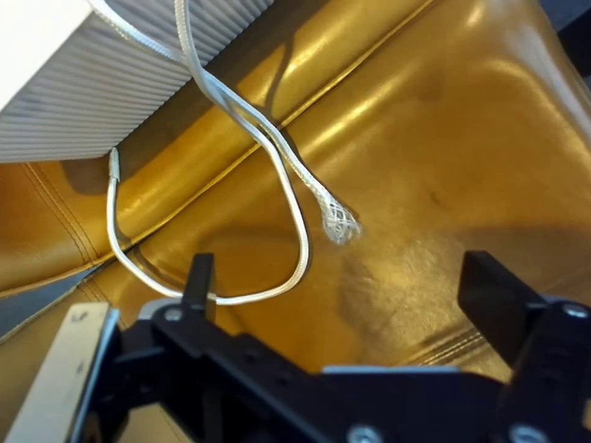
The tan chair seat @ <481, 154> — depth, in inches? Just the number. 13.2
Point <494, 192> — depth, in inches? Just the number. 13.3
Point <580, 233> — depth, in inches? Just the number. 13.1
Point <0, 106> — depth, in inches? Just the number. 9.0
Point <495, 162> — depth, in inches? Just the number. 13.2
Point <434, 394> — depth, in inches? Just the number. 3.6
